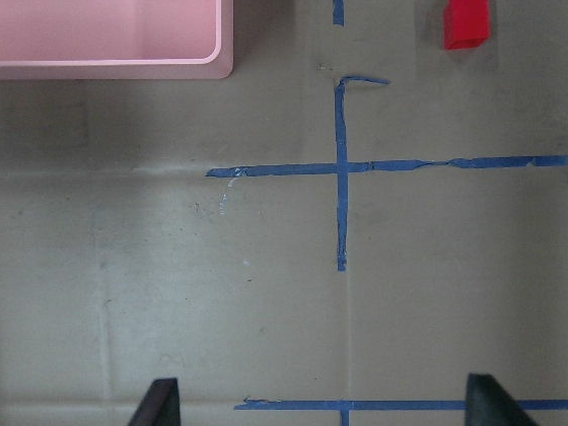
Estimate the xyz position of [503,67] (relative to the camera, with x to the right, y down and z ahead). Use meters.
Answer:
(0.205, -0.136, 0.440)

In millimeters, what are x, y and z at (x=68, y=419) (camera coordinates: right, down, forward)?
(-229, 220, 499)

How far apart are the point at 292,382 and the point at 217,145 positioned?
0.251m

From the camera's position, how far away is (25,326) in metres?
0.494

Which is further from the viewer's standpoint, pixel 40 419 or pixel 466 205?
pixel 40 419

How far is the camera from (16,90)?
1.555 feet

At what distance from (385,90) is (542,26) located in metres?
0.153

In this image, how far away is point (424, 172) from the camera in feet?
1.484

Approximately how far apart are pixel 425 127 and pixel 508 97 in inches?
3.17

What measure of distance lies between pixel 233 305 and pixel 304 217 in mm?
115

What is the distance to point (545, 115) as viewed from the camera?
1.445 ft

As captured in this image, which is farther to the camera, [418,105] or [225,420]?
[225,420]

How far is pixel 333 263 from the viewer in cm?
46.6

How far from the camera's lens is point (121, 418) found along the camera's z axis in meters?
0.495

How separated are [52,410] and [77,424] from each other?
31 mm

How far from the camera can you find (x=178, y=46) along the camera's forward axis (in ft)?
1.495

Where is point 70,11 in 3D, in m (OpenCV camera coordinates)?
(-0.208, -0.196, 0.460)

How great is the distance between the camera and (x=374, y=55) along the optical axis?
1.464 feet

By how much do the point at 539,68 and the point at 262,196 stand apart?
0.285 meters

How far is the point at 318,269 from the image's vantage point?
46.7 centimetres

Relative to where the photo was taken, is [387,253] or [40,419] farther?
[40,419]
